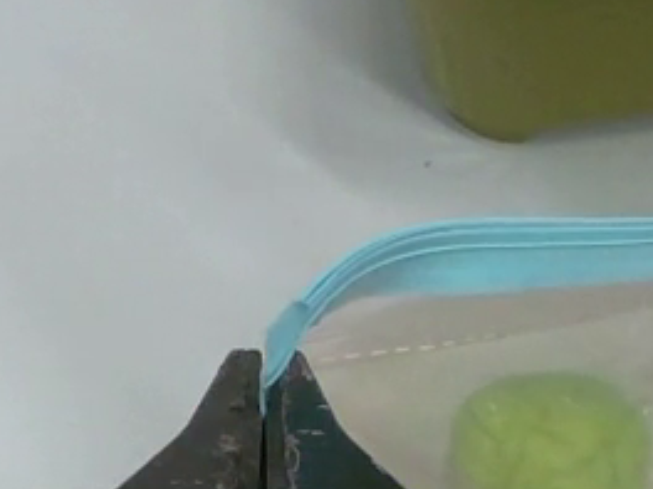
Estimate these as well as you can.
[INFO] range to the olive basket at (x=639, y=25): 19 inches.
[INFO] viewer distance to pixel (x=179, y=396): 21 inches.
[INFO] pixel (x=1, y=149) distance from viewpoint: 26 inches.
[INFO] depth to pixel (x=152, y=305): 23 inches.
